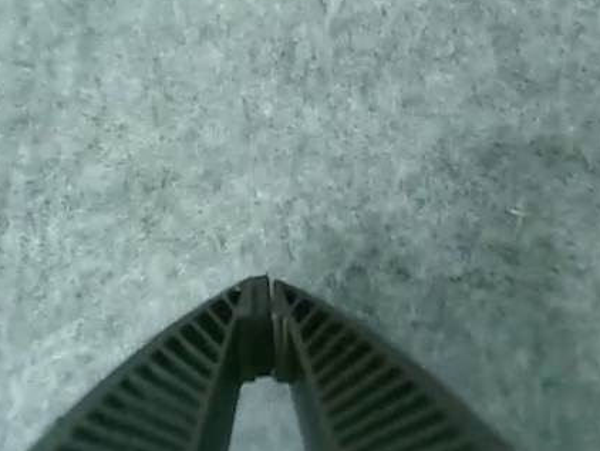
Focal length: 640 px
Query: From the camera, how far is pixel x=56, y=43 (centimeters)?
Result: Somewhere near 19.1 cm.
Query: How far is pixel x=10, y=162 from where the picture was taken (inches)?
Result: 7.2 in or so.
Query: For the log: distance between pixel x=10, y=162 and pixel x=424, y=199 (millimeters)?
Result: Close to 116 mm.
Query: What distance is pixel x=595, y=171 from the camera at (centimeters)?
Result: Its depth is about 16.7 cm.
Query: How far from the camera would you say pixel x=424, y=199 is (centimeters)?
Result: About 16.9 cm from the camera.
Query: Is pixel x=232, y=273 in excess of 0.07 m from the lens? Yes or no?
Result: Yes
